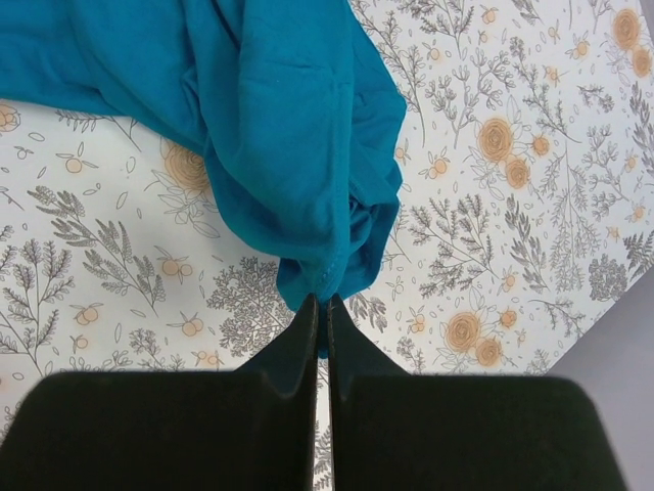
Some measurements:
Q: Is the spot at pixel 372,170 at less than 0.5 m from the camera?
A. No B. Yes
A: B
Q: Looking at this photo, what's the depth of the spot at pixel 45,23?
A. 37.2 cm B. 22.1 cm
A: B
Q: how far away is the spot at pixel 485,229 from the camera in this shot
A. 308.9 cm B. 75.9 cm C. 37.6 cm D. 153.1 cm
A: C
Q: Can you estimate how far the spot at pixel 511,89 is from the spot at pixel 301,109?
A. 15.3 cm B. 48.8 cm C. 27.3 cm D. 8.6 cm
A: C
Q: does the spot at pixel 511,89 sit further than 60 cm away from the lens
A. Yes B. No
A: B
